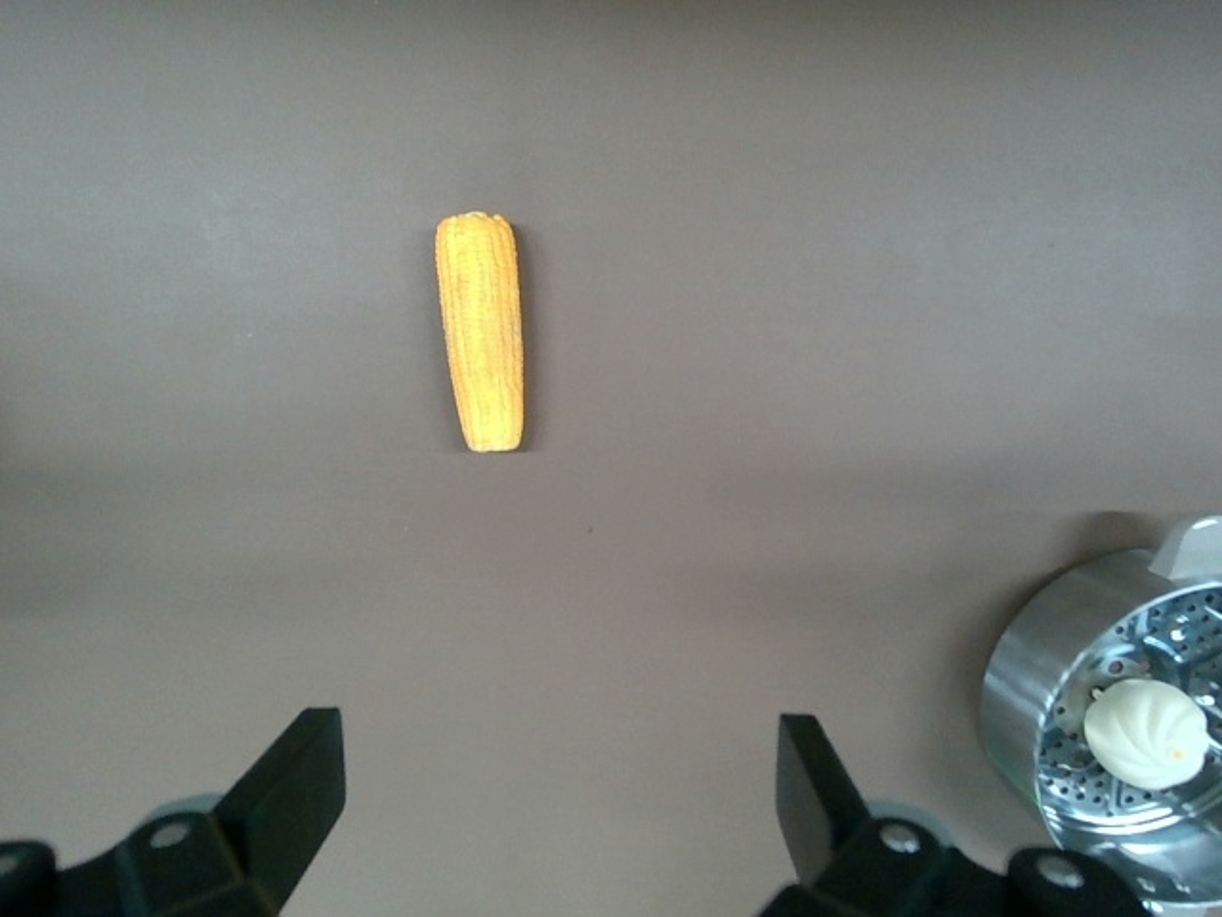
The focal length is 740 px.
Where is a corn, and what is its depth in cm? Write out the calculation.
Location: (478, 253)
Opposite edges: (472, 212), (492, 449)
Apparent size = √((492 − 472)² + (449 − 212)²) = 238 px
Real size ≈ 15.1 cm
Depth = focal length × real size / apparent size = 740 × 15.1 / 238 = 46.9 cm
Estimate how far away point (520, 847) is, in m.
0.59
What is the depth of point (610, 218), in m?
0.50
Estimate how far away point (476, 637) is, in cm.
55.7
